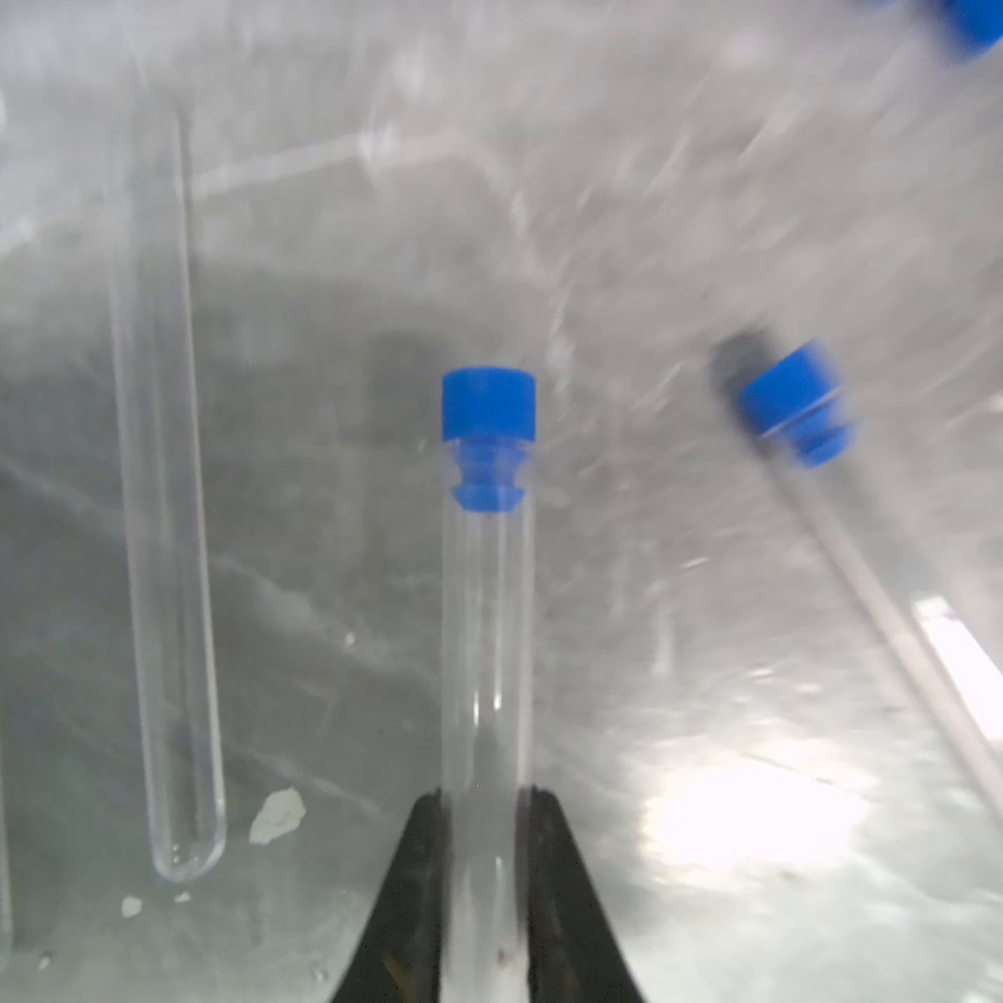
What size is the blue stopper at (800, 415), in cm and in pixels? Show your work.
Physical size ≈ 2.1 cm
Opposite edges: (773, 366), (826, 461)
Apparent size = sqrt((826 - 773)^2 + (461 - 366)^2) = 109 px
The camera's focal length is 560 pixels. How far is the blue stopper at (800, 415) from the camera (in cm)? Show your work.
Distance from the camera = focal length * physical size / apparent size = 560 * 2.1 / 109 = 10.8 cm
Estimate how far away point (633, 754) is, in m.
0.118
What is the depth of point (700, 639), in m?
0.119
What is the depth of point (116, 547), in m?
0.125
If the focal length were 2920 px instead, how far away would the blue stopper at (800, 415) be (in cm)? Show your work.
Distance from the camera = focal length * physical size / apparent size = 2920 * 2.1 / 109 = 56.3 cm
